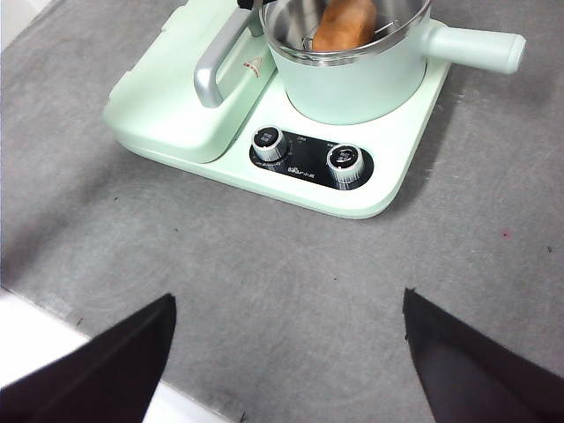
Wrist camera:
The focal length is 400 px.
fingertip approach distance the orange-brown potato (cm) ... 30.6
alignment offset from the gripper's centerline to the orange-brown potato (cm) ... right: 5.4, up: 9.7
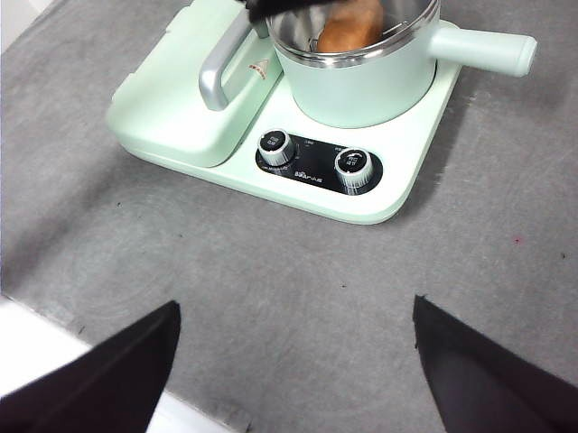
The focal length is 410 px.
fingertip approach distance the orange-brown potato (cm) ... 31.1
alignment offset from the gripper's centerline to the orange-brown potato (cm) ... right: 5.3, up: 9.8
